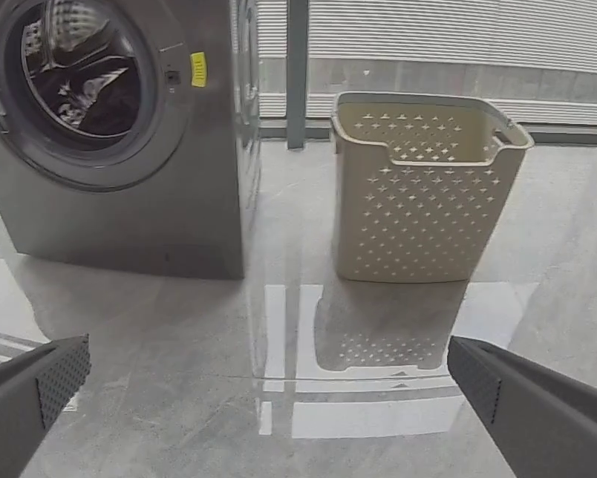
The range from the camera to the spot at pixel (538,214) is 105.9 cm.
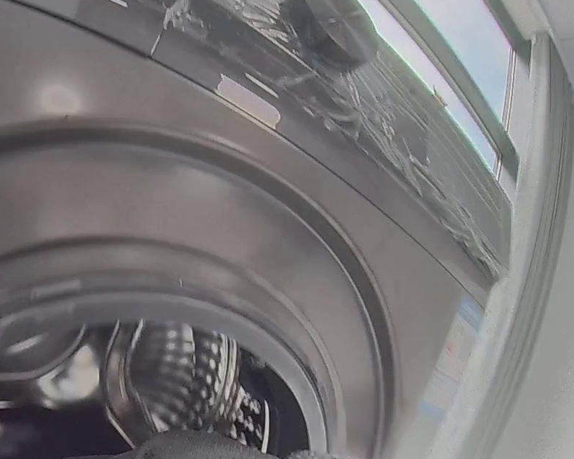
The range from the camera to the spot at pixel (153,383) is 44.2 cm.
